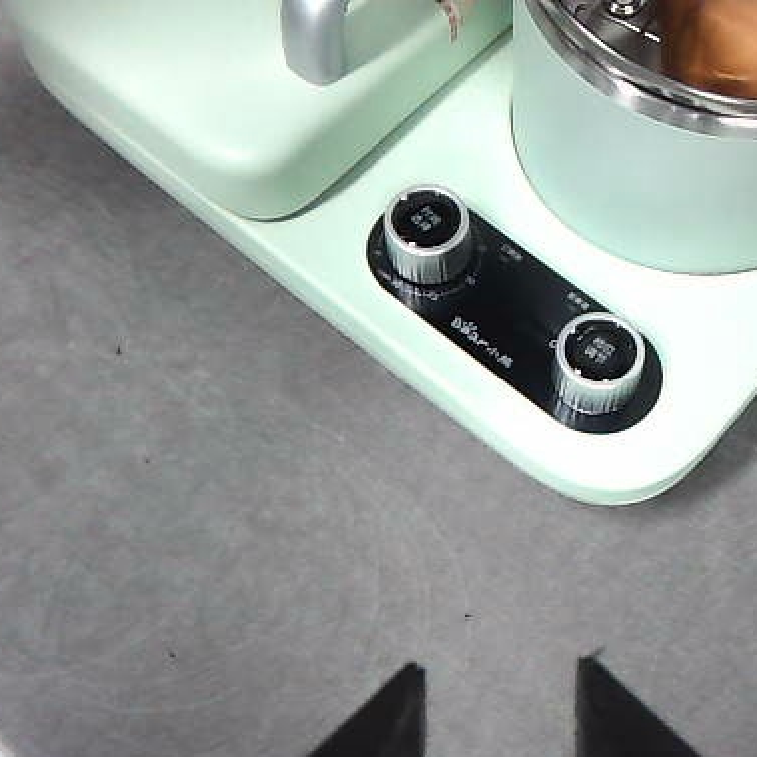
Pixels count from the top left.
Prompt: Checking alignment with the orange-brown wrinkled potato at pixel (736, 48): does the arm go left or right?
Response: Right.

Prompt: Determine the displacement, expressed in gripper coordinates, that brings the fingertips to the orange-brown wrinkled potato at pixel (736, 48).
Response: Right: 8.2 centimetres, up: 9.7 centimetres, forward: 24.0 centimetres.

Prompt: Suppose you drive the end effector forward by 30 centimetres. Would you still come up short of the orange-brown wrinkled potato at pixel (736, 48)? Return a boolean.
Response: False

